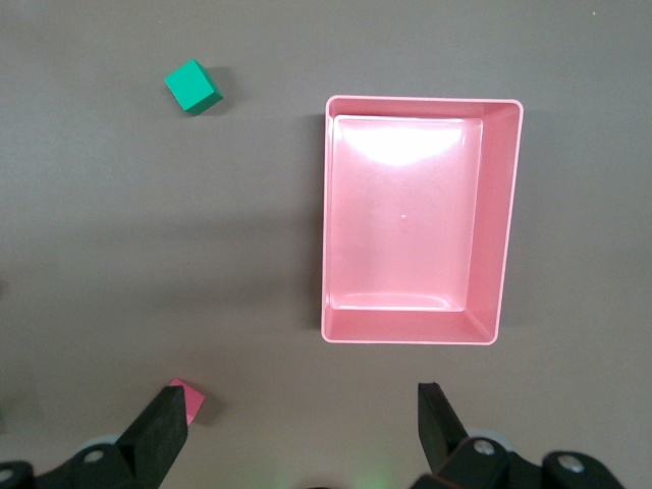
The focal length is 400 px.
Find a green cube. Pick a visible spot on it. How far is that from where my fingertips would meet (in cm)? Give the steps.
Where the fingertips would meet: pixel (302, 389), depth ~ 16.4 cm
Green cube: pixel (191, 84), depth ~ 51.4 cm
Forward = object depth - fingertip depth = 51.4 - 16.4 = 35.0 cm
Right of the fingertips ~ -17.0 cm
Down from the fingertips ~ -27.2 cm
Straight-line distance = sqrt(forward**2 + right**2 + down**2) = sqrt(35.0**2 + (-17.0)**2 + (-27.2)**2) = 47.5 cm
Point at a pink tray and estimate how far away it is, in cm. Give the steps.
Location: (422, 168)
Edges: (418, 343), (424, 99)
Span in pixels = sqrt((424 - 418)**2 + (343 - 99)**2) = 244 px
Actual span ~ 32.5 cm
Depth = focal length * actual span / span in pixels = 400 * 32.5 / 244 = 53.3 cm
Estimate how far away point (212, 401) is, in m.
0.671
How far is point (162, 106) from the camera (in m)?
0.568
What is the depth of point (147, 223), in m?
0.604
